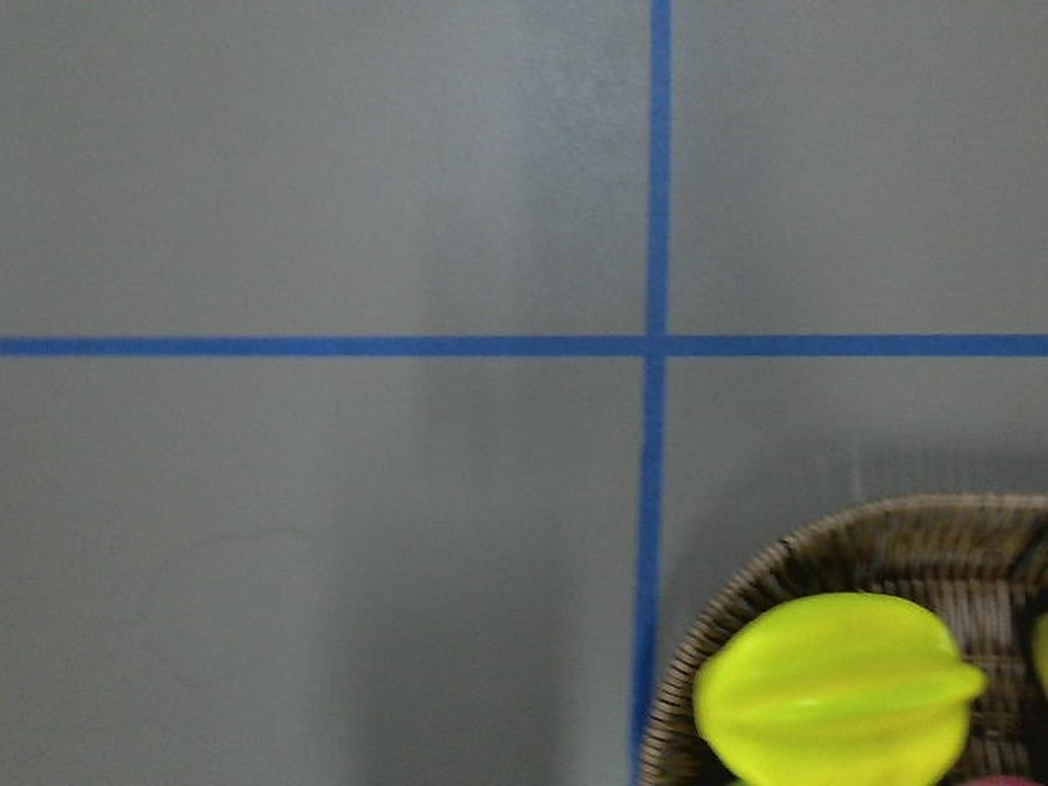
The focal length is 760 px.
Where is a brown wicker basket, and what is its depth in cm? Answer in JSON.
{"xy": [966, 557], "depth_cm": 31.2}
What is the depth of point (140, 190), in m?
0.39
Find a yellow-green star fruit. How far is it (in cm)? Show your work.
Position in the image: (849, 688)
Endpoints: (695, 689), (984, 689)
Apparent size = 984 - 695 = 289 px
Real size ≈ 10.1 cm
Distance from the camera = focal length * real size / apparent size = 760 * 10.1 / 289 = 26.6 cm
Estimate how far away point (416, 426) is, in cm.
35.9
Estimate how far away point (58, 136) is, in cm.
40.3
